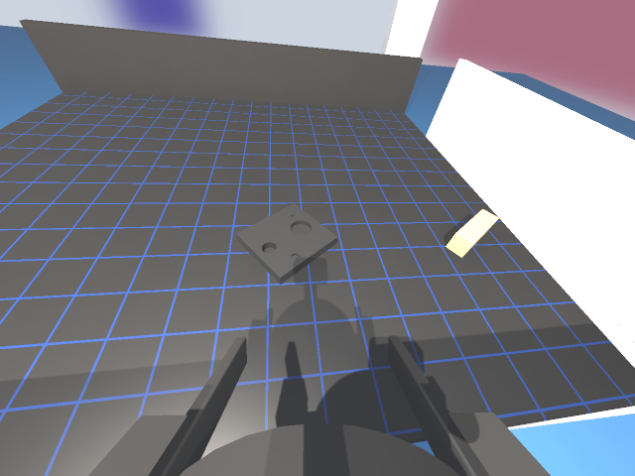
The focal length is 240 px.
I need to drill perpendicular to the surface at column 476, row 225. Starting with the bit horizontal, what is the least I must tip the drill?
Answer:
Approximately 90°
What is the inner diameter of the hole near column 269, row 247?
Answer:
Approximately 19 millimeters
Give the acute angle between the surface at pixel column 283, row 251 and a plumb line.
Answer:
Approximately 90°
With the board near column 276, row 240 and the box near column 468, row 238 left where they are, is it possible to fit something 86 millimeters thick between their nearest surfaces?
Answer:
Yes
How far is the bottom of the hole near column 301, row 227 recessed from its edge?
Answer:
Approximately 8 millimeters
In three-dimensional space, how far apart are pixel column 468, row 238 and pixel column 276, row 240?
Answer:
Approximately 270 millimeters
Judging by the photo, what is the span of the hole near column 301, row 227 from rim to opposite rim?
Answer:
Approximately 31 millimeters
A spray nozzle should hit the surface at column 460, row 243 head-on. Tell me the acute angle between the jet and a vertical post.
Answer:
Approximately 89°
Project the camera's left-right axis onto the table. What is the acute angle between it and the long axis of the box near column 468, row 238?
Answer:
Approximately 41°
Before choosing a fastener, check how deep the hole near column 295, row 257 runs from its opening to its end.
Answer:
Approximately 3 millimeters
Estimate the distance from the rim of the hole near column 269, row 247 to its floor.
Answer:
Approximately 11 millimeters
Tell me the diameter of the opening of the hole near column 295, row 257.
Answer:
Approximately 12 millimeters
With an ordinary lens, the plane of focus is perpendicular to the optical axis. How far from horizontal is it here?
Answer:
Approximately 43°
